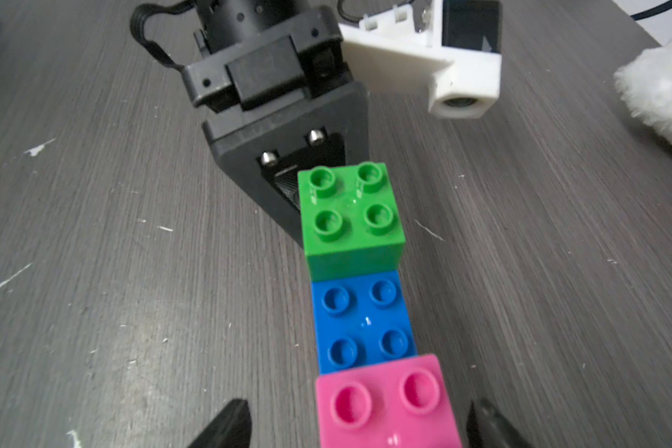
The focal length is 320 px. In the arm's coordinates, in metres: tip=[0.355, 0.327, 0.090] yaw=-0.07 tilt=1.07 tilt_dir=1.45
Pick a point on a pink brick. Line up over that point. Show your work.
Pink brick: pixel (391, 437)
Where the gripper would land: (372, 413)
Gap right in the image ≈ 0.003 m
Gap up in the image ≈ -0.007 m
Image right, in the arm's axes = (cos(yaw), sin(yaw)) = (cos(-0.07), sin(-0.07)) = (0.998, -0.070)
Image up, in the arm's axes = (-sin(yaw), cos(yaw)) = (0.070, 0.998)
Move = gap right × image right + gap up × image up = 0.003 × (0.998, -0.070) + (-0.007) × (0.070, 0.998) = (0.003, -0.007) m
New position = tip + move = (0.355, 0.327) + (0.003, -0.007) = (0.358, 0.320) m
Distance to move = √(0.003² + (-0.007)²) = 0.008 m
Lined up already (within 0.02 m)? 0.008 < 0.02, so yes
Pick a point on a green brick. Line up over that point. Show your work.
Green brick: pixel (350, 215)
Where the gripper would land: (372, 413)
Gap right in the image ≈ -0.008 m
Gap up in the image ≈ 0.050 m
Image right, in the arm's axes = (cos(yaw), sin(yaw)) = (cos(-0.07), sin(-0.07)) = (0.998, -0.070)
Image up, in the arm's axes = (-sin(yaw), cos(yaw)) = (0.070, 0.998)
Move = gap right × image right + gap up × image up = -0.008 × (0.998, -0.070) + 0.050 × (0.070, 0.998) = (-0.004, 0.050) m
New position = tip + move = (0.355, 0.327) + (-0.004, 0.050) = (0.351, 0.377) m
Distance to move = √((-0.004)² + 0.050²) = 0.050 m
Lined up already (within 0.02 m)? 0.050 ≥ 0.02, so no
